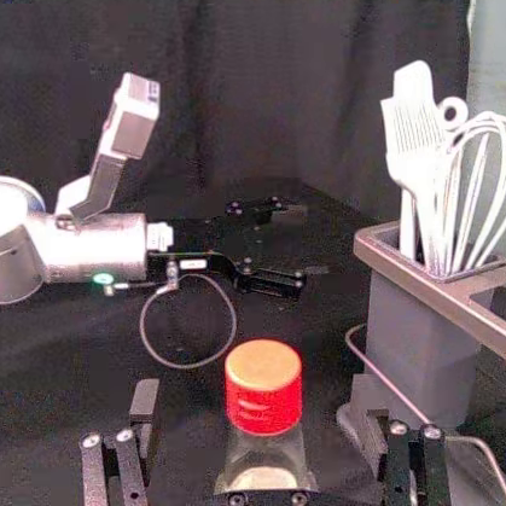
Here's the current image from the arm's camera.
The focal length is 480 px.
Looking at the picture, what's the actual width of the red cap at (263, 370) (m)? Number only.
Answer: 0.028
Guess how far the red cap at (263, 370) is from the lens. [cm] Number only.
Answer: 17.9
